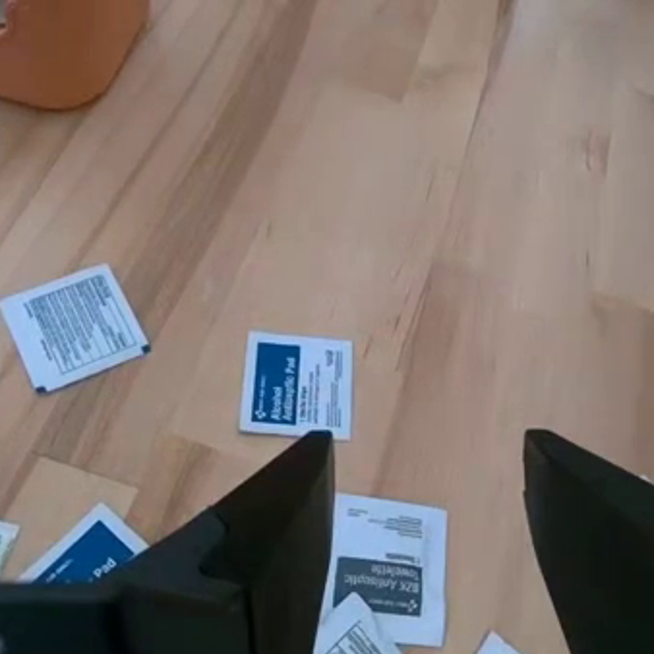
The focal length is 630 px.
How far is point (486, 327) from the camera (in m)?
0.327
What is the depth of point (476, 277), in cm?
34.0
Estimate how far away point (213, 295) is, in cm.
29.9
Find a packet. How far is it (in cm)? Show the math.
Pixel: (298, 384)
Endpoints: (244, 381), (352, 391)
Apparent size = sqrt((352 - 244)^2 + (391 - 381)^2) = 108 px
True size: about 5.0 cm
Distance = focal length * true size / apparent size = 630 * 5.0 / 108 = 29.2 cm
